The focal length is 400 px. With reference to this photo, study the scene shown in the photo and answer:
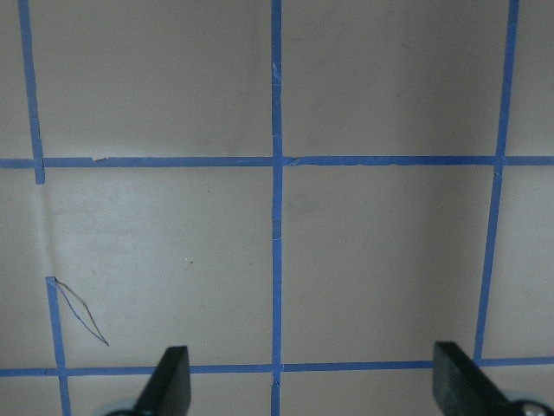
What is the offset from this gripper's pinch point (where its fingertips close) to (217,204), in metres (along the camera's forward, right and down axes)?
(0.267, -0.077, -0.062)

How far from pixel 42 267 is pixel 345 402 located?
37.8cm

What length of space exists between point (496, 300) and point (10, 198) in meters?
0.544

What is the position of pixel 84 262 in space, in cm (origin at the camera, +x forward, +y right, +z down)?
(43.5, -21.0, 5.8)

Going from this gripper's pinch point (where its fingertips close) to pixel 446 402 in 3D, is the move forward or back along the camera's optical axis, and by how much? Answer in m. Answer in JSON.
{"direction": "back", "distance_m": 0.027}

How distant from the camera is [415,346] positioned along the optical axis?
470 millimetres

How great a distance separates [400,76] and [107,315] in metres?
0.404

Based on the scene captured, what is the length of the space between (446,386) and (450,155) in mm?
339

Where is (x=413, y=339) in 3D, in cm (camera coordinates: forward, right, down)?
(46.8, 15.6, 15.2)

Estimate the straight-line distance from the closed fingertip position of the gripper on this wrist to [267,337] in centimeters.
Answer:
31.4

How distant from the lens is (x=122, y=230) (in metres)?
0.429

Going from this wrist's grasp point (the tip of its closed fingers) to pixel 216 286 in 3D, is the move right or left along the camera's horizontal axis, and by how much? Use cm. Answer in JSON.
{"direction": "left", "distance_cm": 8.0}

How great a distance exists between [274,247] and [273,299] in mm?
61

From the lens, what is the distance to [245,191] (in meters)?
0.426

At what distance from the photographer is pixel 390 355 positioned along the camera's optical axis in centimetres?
47.1

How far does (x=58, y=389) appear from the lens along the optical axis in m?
0.463

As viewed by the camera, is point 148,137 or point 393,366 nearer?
point 148,137

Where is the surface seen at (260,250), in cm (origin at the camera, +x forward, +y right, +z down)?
(43.9, -2.0, 4.7)

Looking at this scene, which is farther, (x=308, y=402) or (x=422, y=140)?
(x=308, y=402)

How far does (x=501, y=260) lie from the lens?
1.486 ft

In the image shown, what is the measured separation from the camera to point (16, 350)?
0.451m

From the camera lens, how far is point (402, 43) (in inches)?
15.85

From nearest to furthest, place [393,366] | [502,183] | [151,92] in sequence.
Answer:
[151,92] < [502,183] < [393,366]

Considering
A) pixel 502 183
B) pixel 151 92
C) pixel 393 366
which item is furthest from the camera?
pixel 393 366

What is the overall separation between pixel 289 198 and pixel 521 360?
34.3 cm

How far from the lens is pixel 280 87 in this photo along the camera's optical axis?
0.406 meters

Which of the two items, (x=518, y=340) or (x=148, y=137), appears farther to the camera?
(x=518, y=340)
